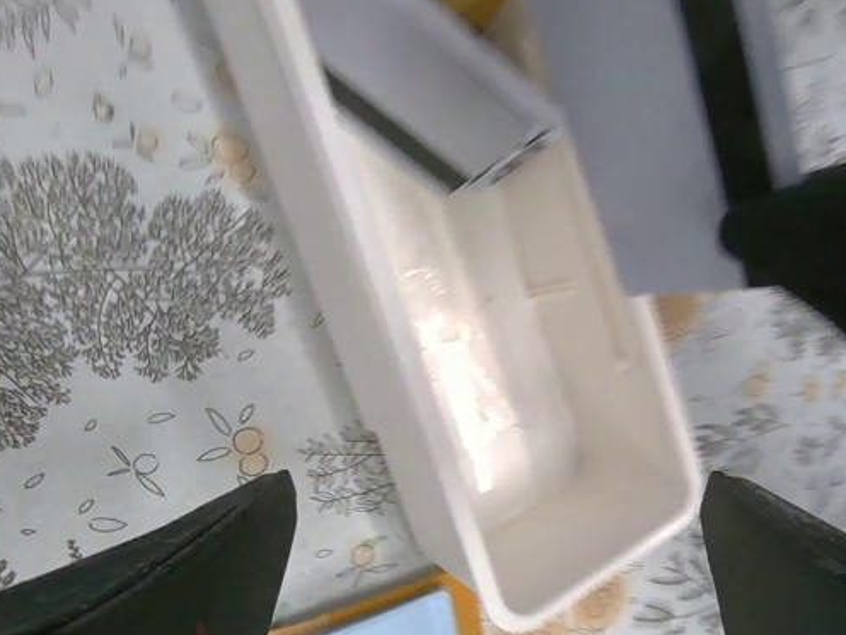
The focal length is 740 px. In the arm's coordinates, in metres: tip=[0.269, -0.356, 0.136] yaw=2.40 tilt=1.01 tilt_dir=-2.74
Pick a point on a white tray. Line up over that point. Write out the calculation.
White tray: pixel (497, 343)
Where the gripper would land: (306, 458)
Gap right in the image ≈ 0.073 m
Gap up in the image ≈ 0.043 m
Image right, in the arm's axes = (cos(yaw), sin(yaw)) = (cos(2.40), sin(2.40)) = (-0.737, 0.675)
Image up, in the arm's axes = (-sin(yaw), cos(yaw)) = (-0.675, -0.737)
Move = gap right · image right + gap up · image up = 0.073 · (-0.737, 0.675) + 0.043 · (-0.675, -0.737) = (-0.083, 0.018) m
Target = tip + move = (0.269, -0.356) + (-0.083, 0.018) = (0.186, -0.338) m
Distance to move = √((-0.083)² + 0.018²) = 0.085 m
Lined up already (within 0.02 m)? 0.085 ≥ 0.02, so no
